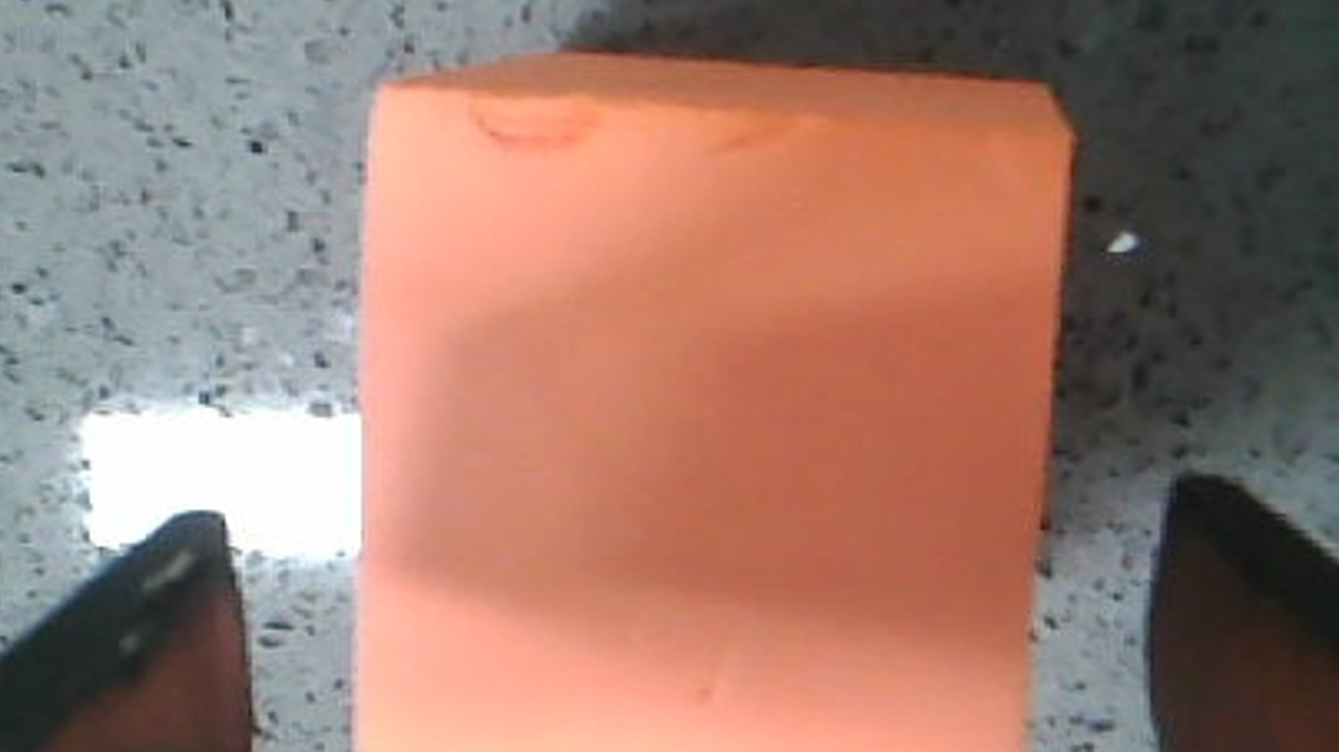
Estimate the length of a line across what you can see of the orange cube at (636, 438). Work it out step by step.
Actual size ≈ 5.8 cm
Edge pixels: (366, 418), (1041, 469)
Apparent size = √((1041 − 366)² + (469 − 418)²) = 677 px
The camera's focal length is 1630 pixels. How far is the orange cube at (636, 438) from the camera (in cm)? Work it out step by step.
Distance from the camera = focal length × actual size / apparent size = 1630 × 5.8 / 677 = 14.0 cm
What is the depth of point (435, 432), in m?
0.143
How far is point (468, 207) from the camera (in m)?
0.142
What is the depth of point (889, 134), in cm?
13.6
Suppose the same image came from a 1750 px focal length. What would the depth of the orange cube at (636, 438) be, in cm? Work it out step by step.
Distance from the camera = focal length × actual size / apparent size = 1750 × 5.8 / 677 = 15.0 cm
